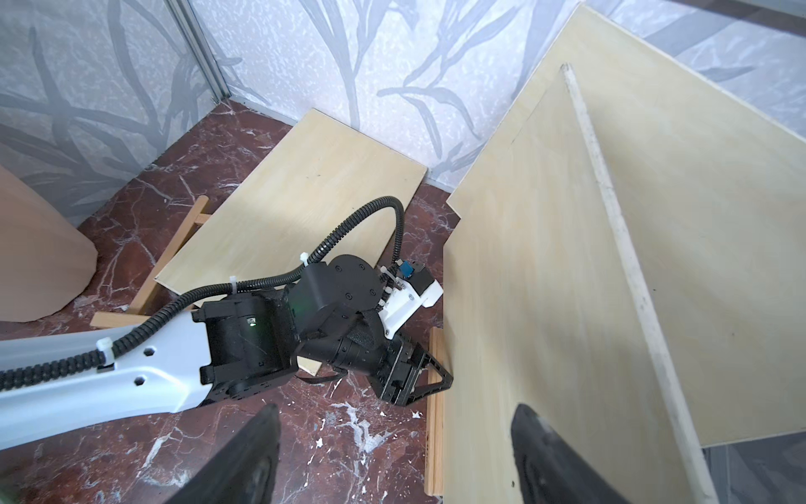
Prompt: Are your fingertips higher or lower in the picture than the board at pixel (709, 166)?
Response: lower

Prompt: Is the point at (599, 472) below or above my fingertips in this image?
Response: below

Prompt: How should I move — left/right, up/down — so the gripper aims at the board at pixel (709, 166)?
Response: 32.6 centimeters to the right, 3.2 centimeters up

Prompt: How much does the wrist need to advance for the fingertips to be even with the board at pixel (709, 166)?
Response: 24.0 centimeters

